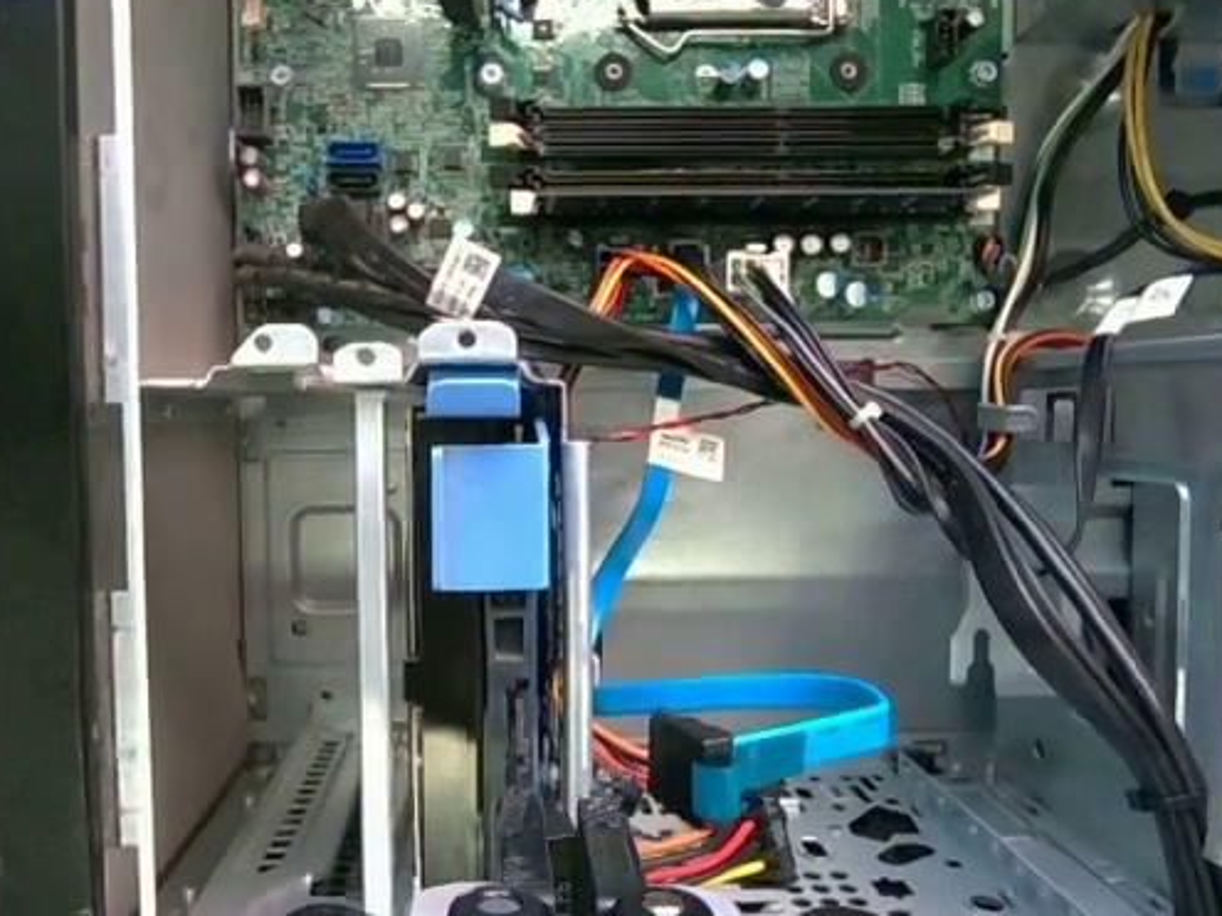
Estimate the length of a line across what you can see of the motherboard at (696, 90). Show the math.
Physical span ≈ 24.1 cm
Edges: (235, 90), (1001, 90)
Span in pixels = 1001 − 235 = 766 px
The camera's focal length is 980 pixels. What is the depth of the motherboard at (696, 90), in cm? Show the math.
Depth = focal length × physical span / span in pixels = 980 × 24.1 / 766 = 30.8 cm
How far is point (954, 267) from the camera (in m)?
0.313
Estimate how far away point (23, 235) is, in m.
0.155
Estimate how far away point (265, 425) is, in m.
0.328
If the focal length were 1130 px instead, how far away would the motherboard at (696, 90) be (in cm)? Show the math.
Depth = focal length × physical span / span in pixels = 1130 × 24.1 / 766 = 35.6 cm
